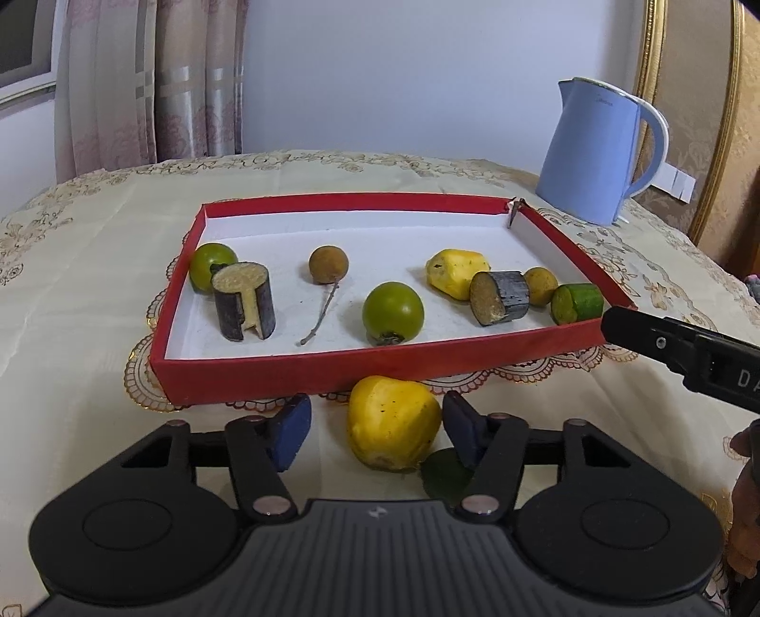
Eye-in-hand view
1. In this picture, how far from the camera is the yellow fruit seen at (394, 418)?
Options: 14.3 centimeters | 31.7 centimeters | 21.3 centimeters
14.3 centimeters
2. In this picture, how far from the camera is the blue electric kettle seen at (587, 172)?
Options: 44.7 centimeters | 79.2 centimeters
44.7 centimeters
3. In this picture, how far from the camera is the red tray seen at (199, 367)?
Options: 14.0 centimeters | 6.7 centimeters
14.0 centimeters
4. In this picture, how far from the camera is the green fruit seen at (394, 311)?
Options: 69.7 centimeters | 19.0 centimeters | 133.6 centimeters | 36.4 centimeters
19.0 centimeters
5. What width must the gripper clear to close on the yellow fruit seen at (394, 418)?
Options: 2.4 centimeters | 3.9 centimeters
3.9 centimeters
